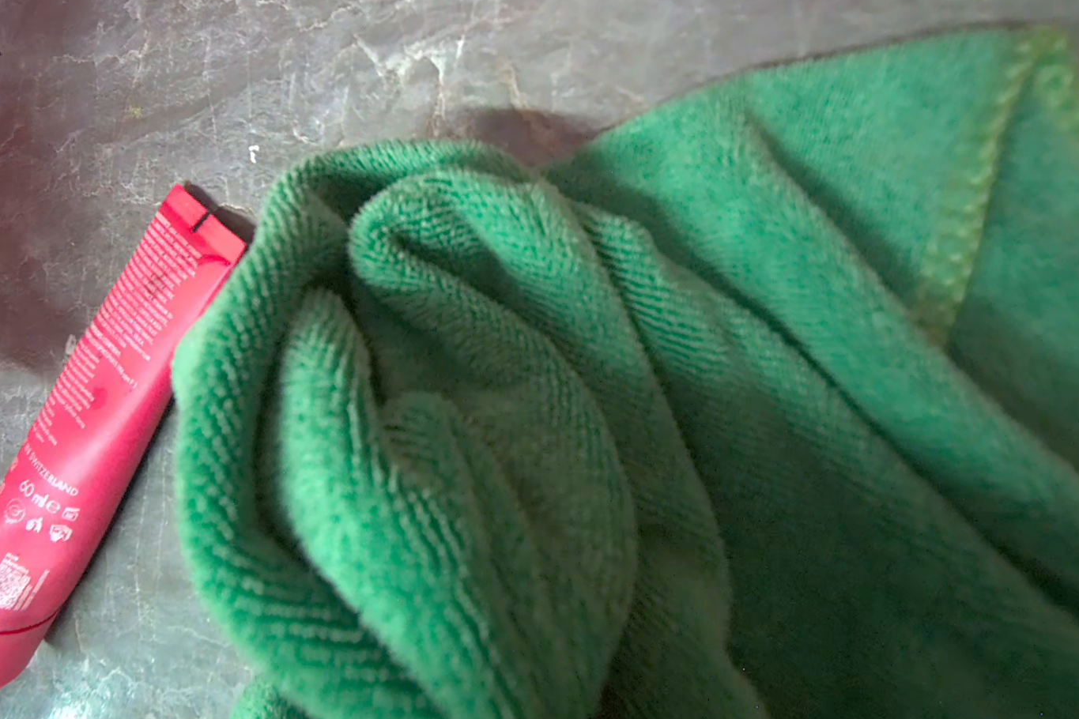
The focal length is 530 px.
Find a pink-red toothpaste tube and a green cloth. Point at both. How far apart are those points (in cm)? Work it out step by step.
Pink-red toothpaste tube: pixel (40, 532), depth ≈ 15.5 cm
Green cloth: pixel (763, 430), depth ≈ 8.5 cm
Gap across the image ≈ 18.4 cm
Depth gap = 15.5 − 8.5 = 7.0 cm
Distance = √(gap across the image² + depth gap²) = √(18.4² + 7.0²) = 19.7 cm
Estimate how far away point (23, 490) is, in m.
0.156
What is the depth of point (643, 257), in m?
0.090
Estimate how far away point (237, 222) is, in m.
0.164
